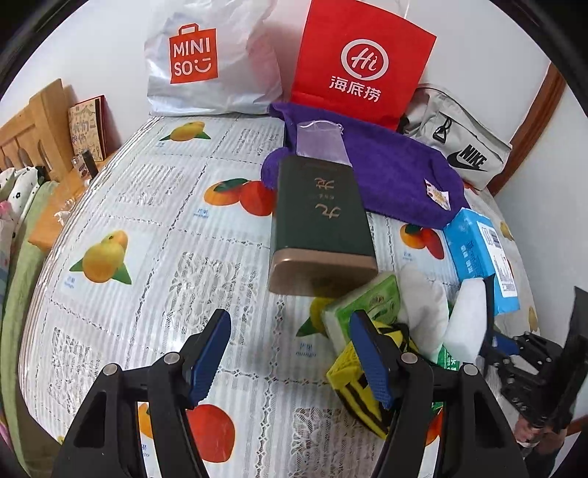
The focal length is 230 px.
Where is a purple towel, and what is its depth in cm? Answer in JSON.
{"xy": [390, 173], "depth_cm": 33.2}
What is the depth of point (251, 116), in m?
0.355
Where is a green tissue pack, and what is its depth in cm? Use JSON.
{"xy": [368, 302], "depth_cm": 16.6}
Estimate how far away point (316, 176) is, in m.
0.195
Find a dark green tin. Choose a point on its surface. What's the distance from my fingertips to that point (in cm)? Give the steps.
Where the fingertips would meet: at (289, 314), depth ≈ 13.1 cm
Dark green tin: at (320, 221), depth ≈ 16.9 cm
Forward = object depth - fingertip depth = 16.9 - 13.1 = 3.8 cm
Right of the fingertips ≈ 2.3 cm
Down from the fingertips ≈ -6.1 cm
Straight-line distance = √(forward² + right² + down²) = √(3.8² + 2.3² + (-6.1)²) = 7.5 cm
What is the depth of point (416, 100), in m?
0.350
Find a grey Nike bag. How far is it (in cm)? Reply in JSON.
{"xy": [463, 154], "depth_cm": 36.1}
